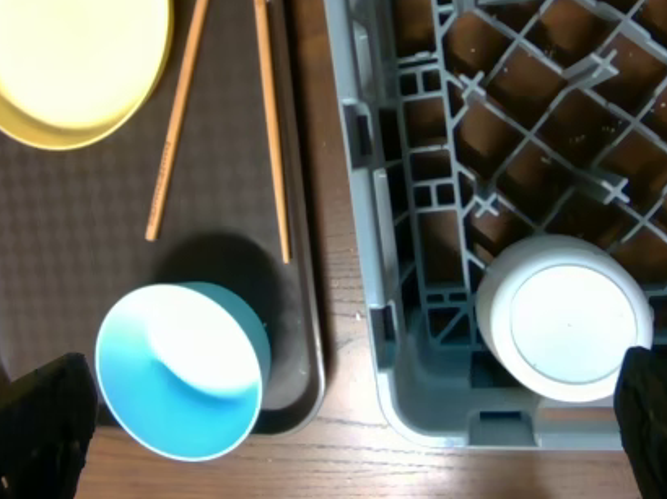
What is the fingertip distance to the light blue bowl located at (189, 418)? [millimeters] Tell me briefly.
I'd put it at 311 mm.
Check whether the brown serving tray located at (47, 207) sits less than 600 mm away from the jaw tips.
Yes
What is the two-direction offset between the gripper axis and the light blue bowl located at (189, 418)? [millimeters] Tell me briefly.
Go 109 mm left and 215 mm down.
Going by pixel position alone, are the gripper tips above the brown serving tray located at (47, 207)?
No.
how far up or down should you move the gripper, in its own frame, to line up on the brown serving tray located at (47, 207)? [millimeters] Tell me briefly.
It's 97 mm down in the gripper's frame.
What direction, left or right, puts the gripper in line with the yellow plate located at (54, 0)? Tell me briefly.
Left.
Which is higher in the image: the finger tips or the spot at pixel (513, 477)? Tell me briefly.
The finger tips are higher in the image.
